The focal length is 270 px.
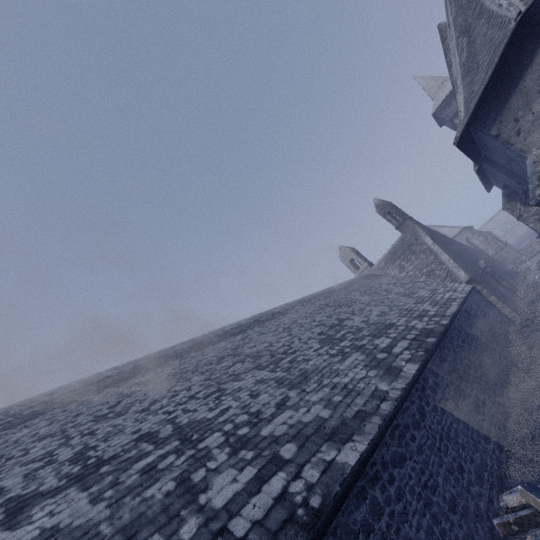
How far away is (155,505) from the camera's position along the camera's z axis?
395 centimetres

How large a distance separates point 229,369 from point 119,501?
4.79m

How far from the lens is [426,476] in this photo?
4.90 metres

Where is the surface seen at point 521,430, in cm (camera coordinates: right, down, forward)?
(609, 390, 655)

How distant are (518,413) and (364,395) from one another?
16.6 ft

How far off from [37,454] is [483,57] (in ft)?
50.9

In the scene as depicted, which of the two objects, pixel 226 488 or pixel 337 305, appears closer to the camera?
pixel 226 488

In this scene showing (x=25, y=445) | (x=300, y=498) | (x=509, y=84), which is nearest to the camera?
(x=300, y=498)

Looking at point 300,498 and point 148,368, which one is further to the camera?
point 148,368

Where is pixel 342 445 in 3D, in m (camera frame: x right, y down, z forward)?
(1.26, 3.02, 4.66)

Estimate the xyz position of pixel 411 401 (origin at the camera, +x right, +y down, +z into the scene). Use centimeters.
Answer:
(325, 301, 620)

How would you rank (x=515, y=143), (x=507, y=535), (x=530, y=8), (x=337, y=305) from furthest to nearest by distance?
(x=337, y=305)
(x=515, y=143)
(x=530, y=8)
(x=507, y=535)

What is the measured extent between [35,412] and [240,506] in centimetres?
753

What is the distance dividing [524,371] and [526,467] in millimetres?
5025

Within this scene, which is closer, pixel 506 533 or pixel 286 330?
pixel 506 533

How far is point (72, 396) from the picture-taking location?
8.47m

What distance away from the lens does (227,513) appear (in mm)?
3699

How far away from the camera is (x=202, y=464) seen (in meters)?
4.64

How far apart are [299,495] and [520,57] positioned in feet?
37.8

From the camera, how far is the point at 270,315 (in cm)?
1553

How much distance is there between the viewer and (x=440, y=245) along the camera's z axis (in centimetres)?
1956

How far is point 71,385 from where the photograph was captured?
8.90 meters

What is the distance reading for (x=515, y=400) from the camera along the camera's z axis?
8.01 metres
